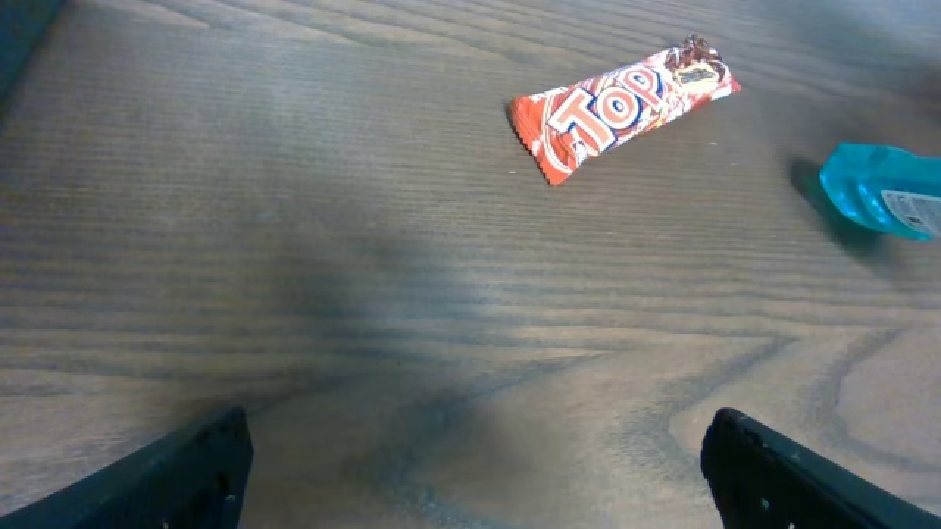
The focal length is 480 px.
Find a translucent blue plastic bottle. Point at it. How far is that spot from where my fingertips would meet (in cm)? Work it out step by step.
Where the fingertips would meet: at (468, 434), depth ≈ 9.5 cm
Translucent blue plastic bottle: at (879, 181), depth ≈ 26.2 cm
Forward = object depth − fingertip depth = 26.2 − 9.5 = 16.7 cm
Right of the fingertips ≈ 22.6 cm
Down from the fingertips ≈ -8.0 cm
Distance = √(forward² + right² + down²) = √(16.7² + 22.6² + (-8.0)²) = 29.2 cm
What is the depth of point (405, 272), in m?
0.206
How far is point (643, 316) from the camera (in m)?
0.228
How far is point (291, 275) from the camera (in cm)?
19.3
